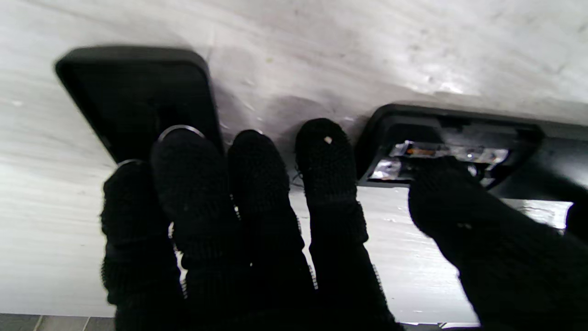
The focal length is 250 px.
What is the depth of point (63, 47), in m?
0.064
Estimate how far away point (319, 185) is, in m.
0.072
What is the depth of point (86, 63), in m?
0.064
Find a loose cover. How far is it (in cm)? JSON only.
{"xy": [138, 92], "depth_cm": 6.3}
